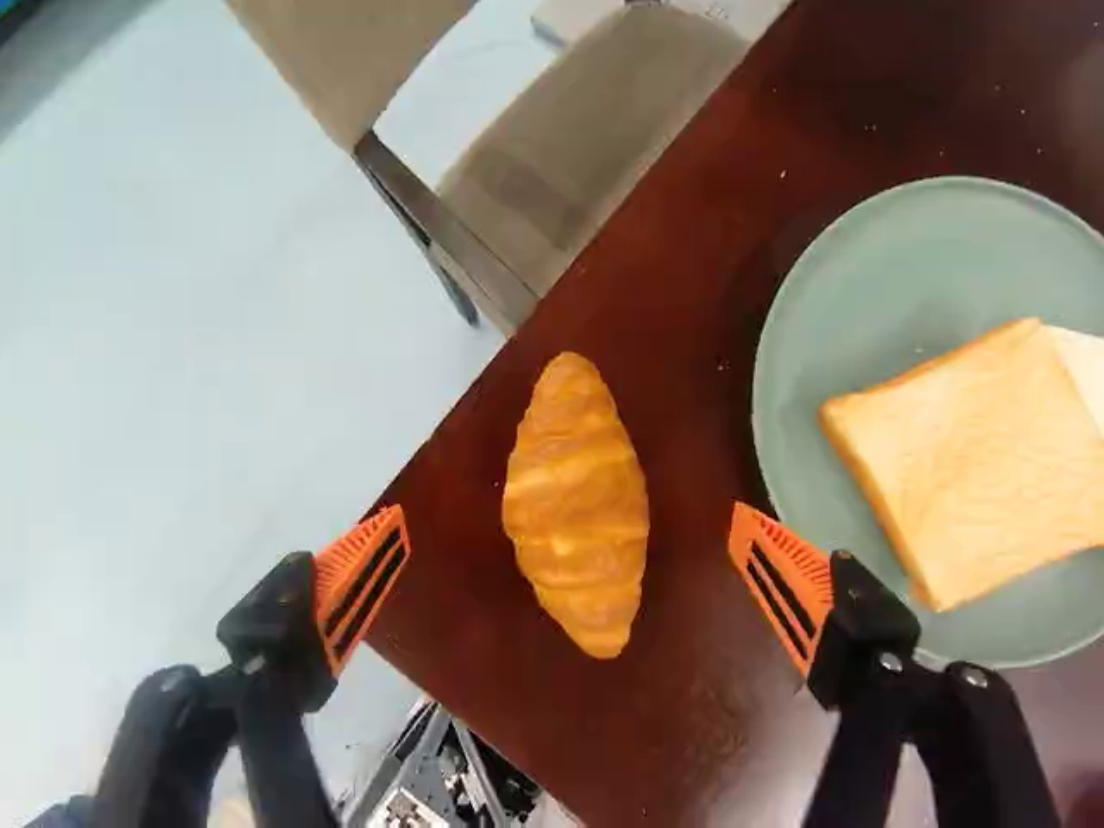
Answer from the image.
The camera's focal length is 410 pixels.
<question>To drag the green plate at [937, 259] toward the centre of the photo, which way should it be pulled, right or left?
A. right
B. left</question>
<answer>B.</answer>
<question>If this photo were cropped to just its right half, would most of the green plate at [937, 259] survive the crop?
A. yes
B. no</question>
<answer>A.</answer>
